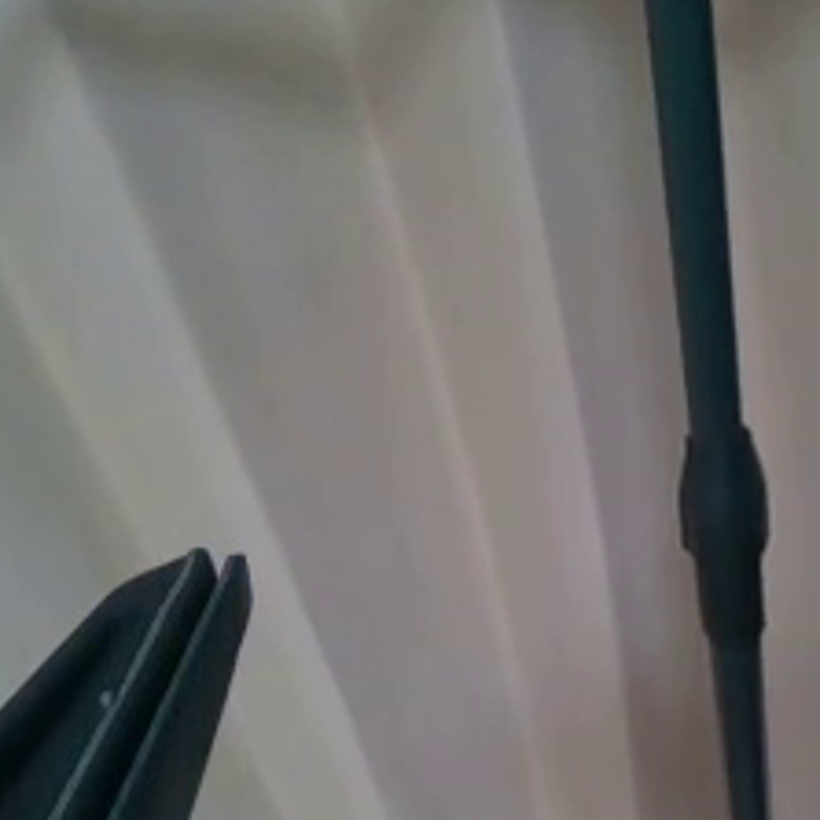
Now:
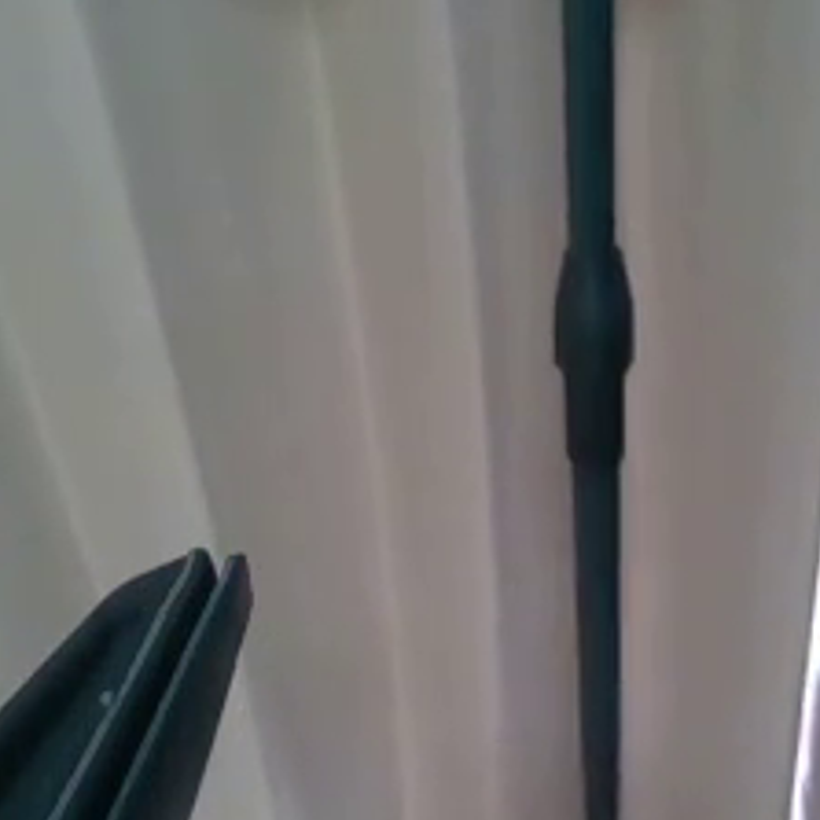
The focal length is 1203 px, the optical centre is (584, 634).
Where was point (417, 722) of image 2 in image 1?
[552, 792]
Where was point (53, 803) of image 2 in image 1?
on the gripper
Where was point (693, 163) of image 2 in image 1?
[804, 236]
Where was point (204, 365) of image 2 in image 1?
[302, 500]
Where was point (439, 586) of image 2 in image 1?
[564, 674]
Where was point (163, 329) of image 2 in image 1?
[257, 473]
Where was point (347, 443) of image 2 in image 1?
[456, 548]
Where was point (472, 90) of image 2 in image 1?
[557, 204]
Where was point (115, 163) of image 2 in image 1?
[189, 324]
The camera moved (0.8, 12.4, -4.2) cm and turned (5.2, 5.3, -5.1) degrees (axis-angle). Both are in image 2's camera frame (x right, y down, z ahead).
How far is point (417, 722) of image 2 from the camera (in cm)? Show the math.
Same point in image 1: (552, 792)
Lens distortion: small
Without the rotation = (552, 792) rotated by (-5.2, -5.3, 5.1) degrees = (419, 898)
Disparity in y = 898 - 722 = 176 px
Pixels from centre = 898 - 634 = 264 px
Depth = (focal length * move down - pixels from centre * move ahead) / disparity = (1203 * 12.4 - 264 * (-4.2)) / 176 = (14917.2 - (-1108.8)) / 176 = 16026 / 176 = 91.1 cm
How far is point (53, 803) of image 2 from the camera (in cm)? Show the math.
Same point in image 1: it moves with the camera, so can't triangulate
Estimated depth ~ 11.8 cm
